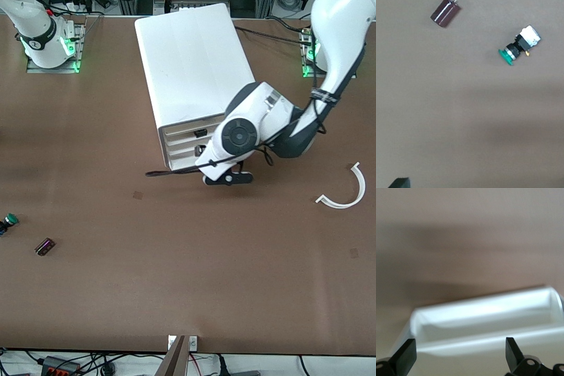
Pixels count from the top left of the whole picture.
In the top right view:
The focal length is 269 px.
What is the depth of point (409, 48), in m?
0.527
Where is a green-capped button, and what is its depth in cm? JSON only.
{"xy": [517, 46], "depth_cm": 49.7}
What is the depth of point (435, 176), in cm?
57.0
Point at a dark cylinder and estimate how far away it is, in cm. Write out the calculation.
Location: (446, 12)
Opposite edges: (436, 23), (455, 0)
Size in pixels = √((455 − 436)² + (23 − 0)²) = 30 px
Physical size ≈ 5.3 cm
Distance = focal length × physical size / size in pixels = 269 × 5.3 / 30 = 47.5 cm
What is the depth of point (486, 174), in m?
0.565
